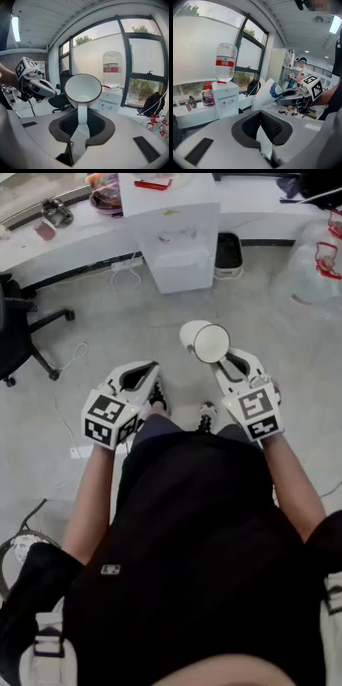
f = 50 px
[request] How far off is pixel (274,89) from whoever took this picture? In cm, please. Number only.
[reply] 15.3
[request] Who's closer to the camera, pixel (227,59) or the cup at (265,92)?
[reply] cup at (265,92)
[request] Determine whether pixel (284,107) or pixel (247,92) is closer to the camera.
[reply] pixel (247,92)
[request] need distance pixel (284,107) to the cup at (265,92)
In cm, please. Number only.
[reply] 202.3
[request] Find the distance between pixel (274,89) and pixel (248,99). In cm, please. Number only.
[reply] 123.2
